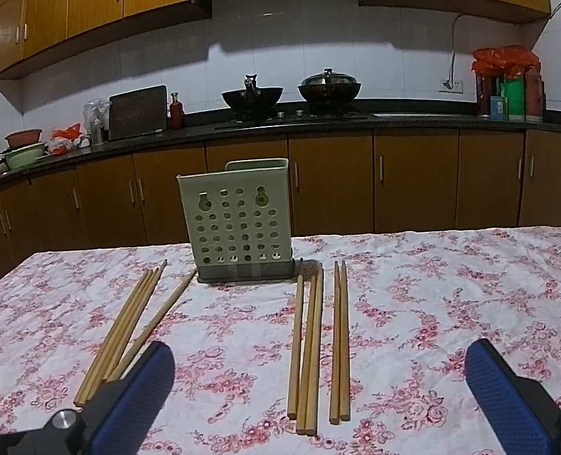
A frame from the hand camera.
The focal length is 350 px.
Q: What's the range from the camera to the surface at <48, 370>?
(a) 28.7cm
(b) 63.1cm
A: a
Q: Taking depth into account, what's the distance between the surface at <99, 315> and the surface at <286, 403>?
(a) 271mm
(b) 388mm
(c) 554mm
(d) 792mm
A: a
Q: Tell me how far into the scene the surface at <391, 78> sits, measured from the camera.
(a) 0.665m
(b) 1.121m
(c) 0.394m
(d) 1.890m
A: d
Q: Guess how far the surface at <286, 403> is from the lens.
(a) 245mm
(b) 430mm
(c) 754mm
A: a
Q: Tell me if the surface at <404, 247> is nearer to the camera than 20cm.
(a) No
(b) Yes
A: a
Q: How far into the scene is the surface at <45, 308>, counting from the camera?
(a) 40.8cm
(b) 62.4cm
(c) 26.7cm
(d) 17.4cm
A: a
